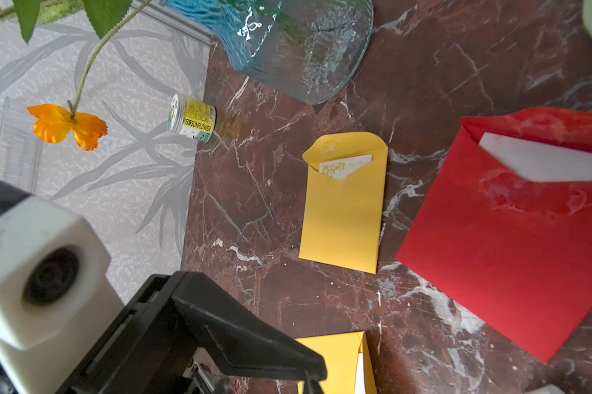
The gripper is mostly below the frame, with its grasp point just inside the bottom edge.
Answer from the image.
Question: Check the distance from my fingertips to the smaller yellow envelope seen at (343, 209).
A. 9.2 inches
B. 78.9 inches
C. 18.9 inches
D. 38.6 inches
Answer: A

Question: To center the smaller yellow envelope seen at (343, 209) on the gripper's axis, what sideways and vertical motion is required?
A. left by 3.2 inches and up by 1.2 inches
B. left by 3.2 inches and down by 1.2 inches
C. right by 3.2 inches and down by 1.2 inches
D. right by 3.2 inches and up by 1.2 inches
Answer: C

